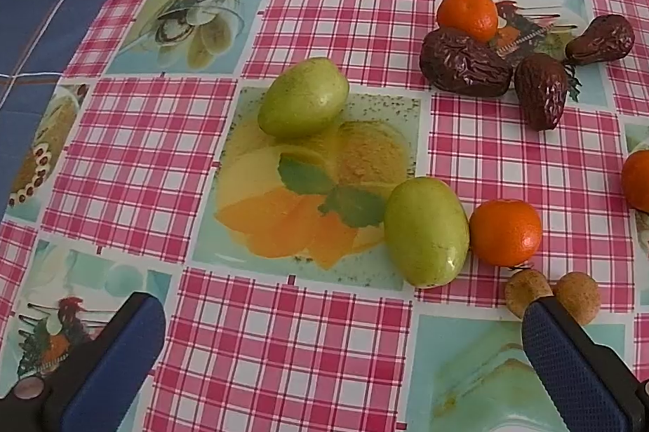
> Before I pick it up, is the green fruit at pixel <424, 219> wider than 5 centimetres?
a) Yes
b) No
b) No
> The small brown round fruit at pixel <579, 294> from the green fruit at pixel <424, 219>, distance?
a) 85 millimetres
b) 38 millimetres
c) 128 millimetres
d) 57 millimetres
a) 85 millimetres
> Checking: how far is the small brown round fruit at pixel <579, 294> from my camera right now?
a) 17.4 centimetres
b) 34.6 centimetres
a) 17.4 centimetres
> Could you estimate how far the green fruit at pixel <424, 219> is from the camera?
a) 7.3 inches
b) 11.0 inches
a) 7.3 inches
